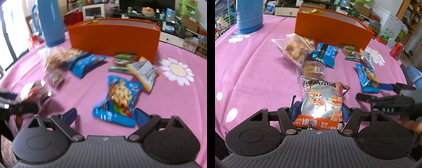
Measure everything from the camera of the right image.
what is distance between the spot at (363,108) and the orange box at (331,30)
In m, please. Answer in a sentence. The distance is about 0.247 m.
what is distance between the cookie packet at (368,77) and the spot at (352,1)
In m, please. Answer in a sentence. The distance is about 2.022 m.
what is distance between the round sesame cake at (312,70) and the red can at (396,49)
In m, please. Answer in a sentence. The distance is about 0.587 m.
what is distance between the spot at (384,31) and the spot at (280,11)
In m, please. Answer in a sentence. The distance is about 1.916 m.
what is distance between the spot at (339,63) and the spot at (302,73)
In m, please. Answer in a sentence. The distance is about 0.130 m.
Estimate how far from the lens the cookie packet at (368,77) is. In m, please. Tell me briefly. Estimated at 0.231 m.
